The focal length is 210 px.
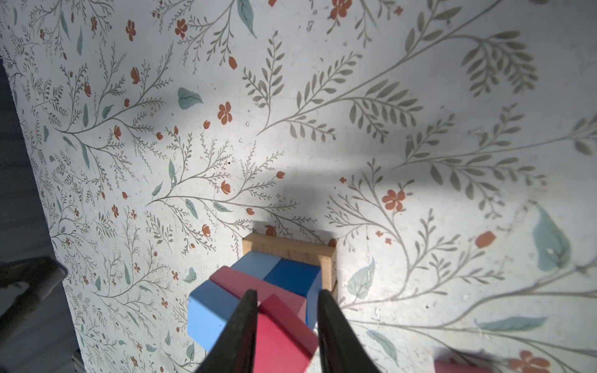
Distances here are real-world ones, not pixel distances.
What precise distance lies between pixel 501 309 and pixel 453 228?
0.047 meters

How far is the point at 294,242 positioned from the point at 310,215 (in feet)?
0.076

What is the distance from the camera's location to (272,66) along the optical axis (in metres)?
0.150

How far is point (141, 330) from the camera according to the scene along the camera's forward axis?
1.042 ft

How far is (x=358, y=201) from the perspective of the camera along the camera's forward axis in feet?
0.458

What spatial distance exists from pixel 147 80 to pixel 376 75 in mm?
218

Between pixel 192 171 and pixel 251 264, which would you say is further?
pixel 192 171

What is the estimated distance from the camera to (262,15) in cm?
14.7

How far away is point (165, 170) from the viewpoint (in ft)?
0.741

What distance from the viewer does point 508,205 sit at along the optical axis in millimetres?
106

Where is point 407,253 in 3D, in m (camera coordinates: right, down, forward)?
(0.075, 0.042, 0.132)

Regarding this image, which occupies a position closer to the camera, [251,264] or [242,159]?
[251,264]

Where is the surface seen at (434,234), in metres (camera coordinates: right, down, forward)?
(0.086, 0.029, 0.123)

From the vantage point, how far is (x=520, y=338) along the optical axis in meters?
0.113

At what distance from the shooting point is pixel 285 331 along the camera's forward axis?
90mm

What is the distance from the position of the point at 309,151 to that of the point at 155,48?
0.181 metres

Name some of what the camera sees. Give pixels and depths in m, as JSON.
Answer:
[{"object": "red cube", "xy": [284, 336], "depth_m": 0.090}]

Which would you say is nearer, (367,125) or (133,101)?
(367,125)
